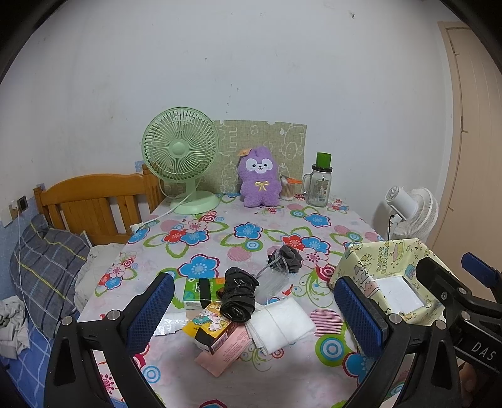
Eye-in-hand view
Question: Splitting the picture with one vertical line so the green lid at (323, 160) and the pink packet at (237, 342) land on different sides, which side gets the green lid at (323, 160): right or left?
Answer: right

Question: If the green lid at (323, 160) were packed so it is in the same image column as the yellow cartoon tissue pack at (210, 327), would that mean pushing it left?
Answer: yes

